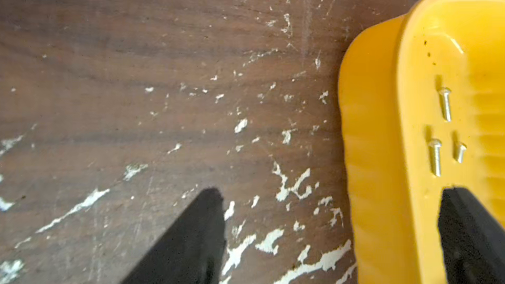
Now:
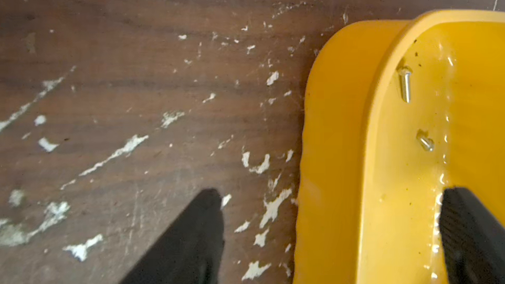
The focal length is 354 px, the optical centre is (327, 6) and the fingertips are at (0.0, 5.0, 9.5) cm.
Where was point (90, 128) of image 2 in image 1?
[49, 185]
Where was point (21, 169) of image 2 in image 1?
out of view
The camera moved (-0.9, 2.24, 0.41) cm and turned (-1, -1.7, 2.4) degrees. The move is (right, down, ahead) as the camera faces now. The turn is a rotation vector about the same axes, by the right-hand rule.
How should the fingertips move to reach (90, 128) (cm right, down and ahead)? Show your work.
Match in image 1: (49, 185)
Lens distortion: small
Corrected for the turn = (49, 185) rotated by (1, 1.7, -2.4) degrees = (75, 184)
Shift in y = 184 - 128 = 56 px
Pixels from centre = 184 - 6 = 178 px
Depth = (focal length * move down - pixels from centre * move ahead) / shift = (354 * 2.24 - 178 * 0.41) / 56 = (792.96 - 72.98) / 56 = 719.98 / 56 = 12.9 cm
Right of the camera ~ -8.7 cm
Down from the camera ~ 4.2 cm
Offset = (right, down, depth) - fingertips = (-8.7, 4.2, 12.9) - (0.0, 5.0, 9.5) = (-8.7, -0.8, 3.4) cm
Between the fingers? no
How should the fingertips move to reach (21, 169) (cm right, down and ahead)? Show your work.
Match in image 1: out of view, so can't triangulate
Depth ~ 12.4 cm
Right of the camera ~ -10.8 cm
Down from the camera ~ 5.4 cm
Offset = (right, down, depth) - fingertips = (-10.8, 5.4, 12.4) - (0.0, 5.0, 9.5) = (-10.8, 0.4, 2.9) cm
Between the fingers? no
